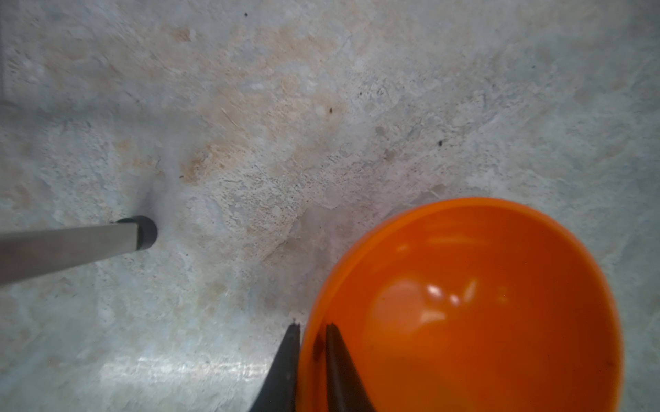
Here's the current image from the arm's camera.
Prompt: Pick the nearer of the plain orange bowl near (482, 303) and the spot at (282, 39).
[A] the plain orange bowl near (482, 303)
[B] the spot at (282, 39)
Response: A

Prompt: Pick the nearer of the spot at (389, 389) and the spot at (511, 27).
[A] the spot at (389, 389)
[B] the spot at (511, 27)
Response: A

Prompt: Pick the nearer of the spot at (588, 153) and the spot at (135, 22).
[A] the spot at (588, 153)
[B] the spot at (135, 22)
Response: B

